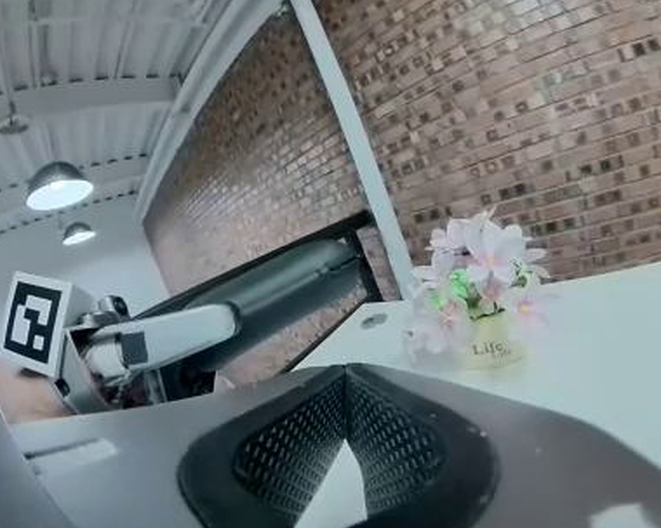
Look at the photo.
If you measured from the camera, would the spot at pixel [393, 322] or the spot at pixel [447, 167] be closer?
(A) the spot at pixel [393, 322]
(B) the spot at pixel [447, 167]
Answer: (A)
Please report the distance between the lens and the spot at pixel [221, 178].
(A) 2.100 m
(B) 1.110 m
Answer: (A)
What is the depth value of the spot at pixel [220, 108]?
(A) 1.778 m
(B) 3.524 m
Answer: (A)
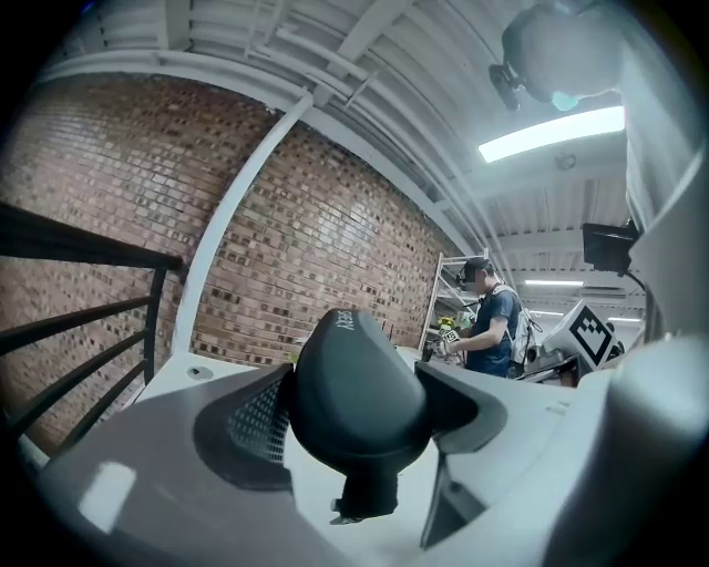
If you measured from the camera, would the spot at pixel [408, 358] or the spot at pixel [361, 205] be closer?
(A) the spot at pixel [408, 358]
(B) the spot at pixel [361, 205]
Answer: (A)
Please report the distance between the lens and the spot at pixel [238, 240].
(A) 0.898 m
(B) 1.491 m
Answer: (A)
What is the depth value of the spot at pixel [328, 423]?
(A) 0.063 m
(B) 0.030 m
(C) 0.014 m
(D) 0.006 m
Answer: (A)
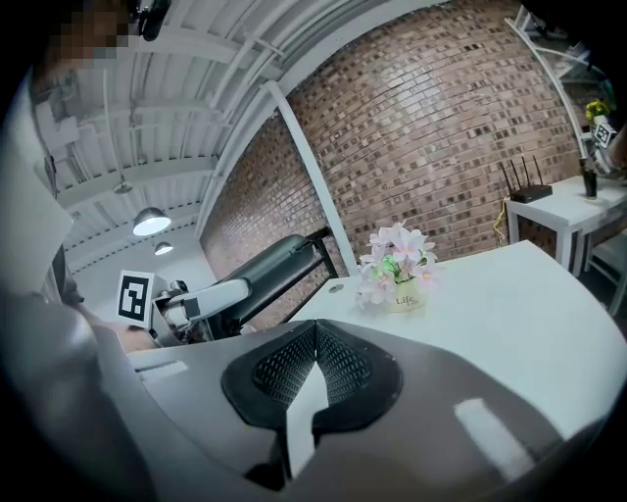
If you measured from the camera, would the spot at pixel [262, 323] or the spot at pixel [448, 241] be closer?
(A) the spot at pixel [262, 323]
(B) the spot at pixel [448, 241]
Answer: (B)
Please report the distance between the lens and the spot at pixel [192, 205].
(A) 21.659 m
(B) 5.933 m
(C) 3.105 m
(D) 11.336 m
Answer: (C)
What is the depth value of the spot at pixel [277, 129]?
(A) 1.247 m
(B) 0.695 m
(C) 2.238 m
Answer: (A)
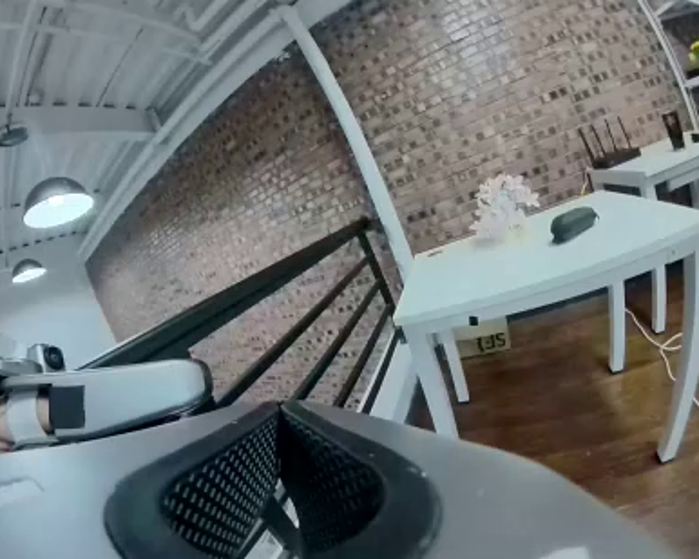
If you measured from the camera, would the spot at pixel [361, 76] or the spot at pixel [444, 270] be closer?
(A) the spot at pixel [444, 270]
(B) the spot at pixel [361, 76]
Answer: (A)
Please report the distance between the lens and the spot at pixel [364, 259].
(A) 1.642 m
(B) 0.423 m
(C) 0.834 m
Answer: (A)
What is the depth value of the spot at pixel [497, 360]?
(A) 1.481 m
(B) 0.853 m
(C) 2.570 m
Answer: (A)
